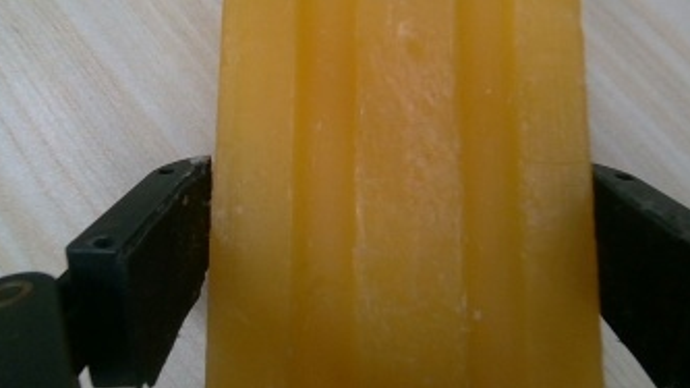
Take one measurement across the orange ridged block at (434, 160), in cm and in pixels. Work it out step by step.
True size ≈ 6.2 cm
Edge pixels: (216, 160), (587, 160)
Apparent size = 587 - 216 = 371 px
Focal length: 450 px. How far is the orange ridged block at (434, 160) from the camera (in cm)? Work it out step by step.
Distance from the camera = focal length × true size / apparent size = 450 × 6.2 / 371 = 7.5 cm
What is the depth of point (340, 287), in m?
0.073
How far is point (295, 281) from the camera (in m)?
0.070
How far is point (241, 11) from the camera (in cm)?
7.9
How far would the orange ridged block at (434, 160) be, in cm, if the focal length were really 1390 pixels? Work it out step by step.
Distance from the camera = focal length × true size / apparent size = 1390 × 6.2 / 371 = 23.2 cm
